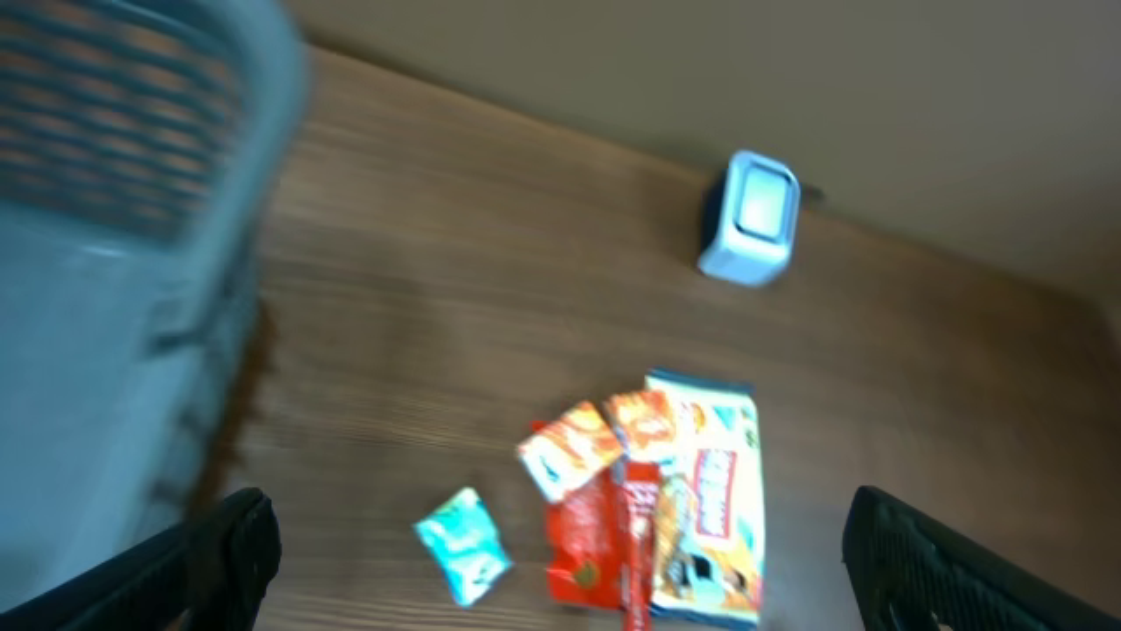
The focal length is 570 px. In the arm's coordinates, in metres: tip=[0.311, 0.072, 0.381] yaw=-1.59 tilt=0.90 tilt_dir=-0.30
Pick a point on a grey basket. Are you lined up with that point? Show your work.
Grey basket: at (153, 86)
Where the gripper would land if lowered straight down: (387, 543)
Offset right in the image: about -0.155 m
Offset up in the image: about 0.208 m
Image right, in the arm's axes = (cos(yaw), sin(yaw)) = (cos(-1.59), sin(-1.59)) = (-0.019, -1.000)
Image up, in the arm's axes = (-sin(yaw), cos(yaw)) = (1.000, -0.019)
Move = offset right * image right + offset up * image up = -0.155 * (-0.019, -1.000) + 0.208 * (1.000, -0.019) = (0.211, 0.151) m
Target = tip + move = (0.311, 0.072) + (0.211, 0.151) = (0.522, 0.223) m
Distance to move = sqrt(0.211^2 + 0.151^2) = 0.259 m
Lined up (within 0.02 m)? 0.259 >= 0.02, so no
